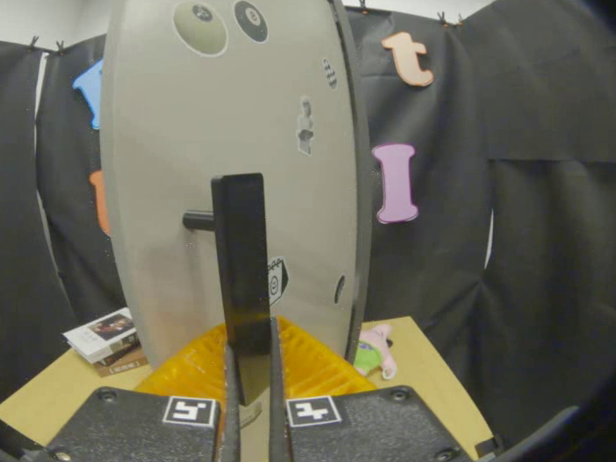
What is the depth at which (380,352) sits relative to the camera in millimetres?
673

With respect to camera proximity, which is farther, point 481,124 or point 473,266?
point 473,266

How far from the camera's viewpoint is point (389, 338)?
86.4 centimetres

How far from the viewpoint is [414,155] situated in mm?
958

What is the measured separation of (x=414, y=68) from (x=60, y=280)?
1.714 m

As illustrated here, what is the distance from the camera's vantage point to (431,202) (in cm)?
100.9

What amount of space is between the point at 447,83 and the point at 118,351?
59.79 inches

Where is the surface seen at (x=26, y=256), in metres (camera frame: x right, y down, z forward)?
(-1.023, 0.134, 0.682)

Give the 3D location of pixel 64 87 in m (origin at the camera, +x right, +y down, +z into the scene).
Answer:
(-0.933, -0.665, 0.691)

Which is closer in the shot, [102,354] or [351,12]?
[102,354]

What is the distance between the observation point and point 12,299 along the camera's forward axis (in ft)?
1.956

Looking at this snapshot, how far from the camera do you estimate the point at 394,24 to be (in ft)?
2.671

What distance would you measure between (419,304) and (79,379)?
4.124 feet

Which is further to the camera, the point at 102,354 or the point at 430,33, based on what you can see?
the point at 430,33

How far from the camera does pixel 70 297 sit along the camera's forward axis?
2.906ft

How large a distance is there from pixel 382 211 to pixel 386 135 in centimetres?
30.3

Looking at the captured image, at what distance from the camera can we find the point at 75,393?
1.447 ft
